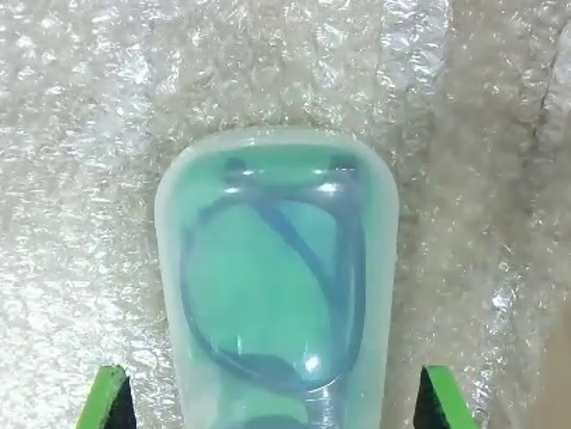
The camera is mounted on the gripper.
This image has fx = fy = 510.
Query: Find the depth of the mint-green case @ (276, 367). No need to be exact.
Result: About 14cm.
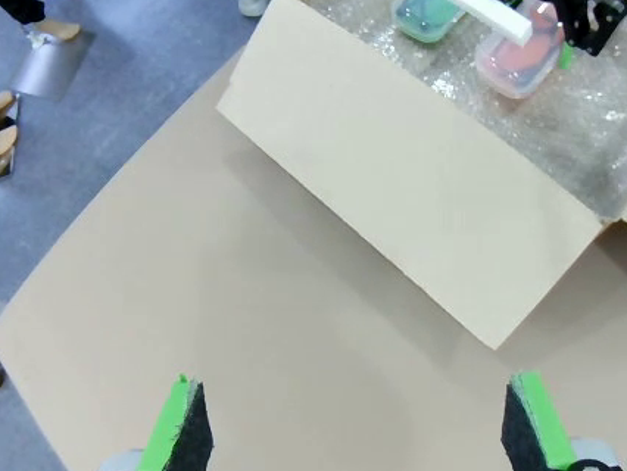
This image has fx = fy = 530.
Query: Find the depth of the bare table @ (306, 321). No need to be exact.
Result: About 47cm.
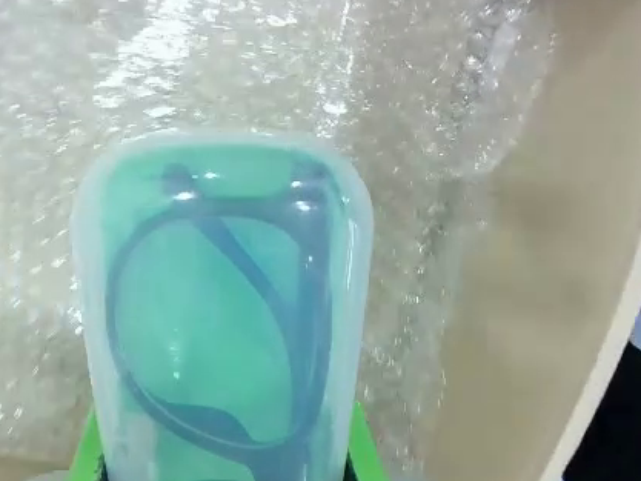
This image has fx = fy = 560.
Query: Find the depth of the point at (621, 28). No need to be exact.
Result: About 16cm.
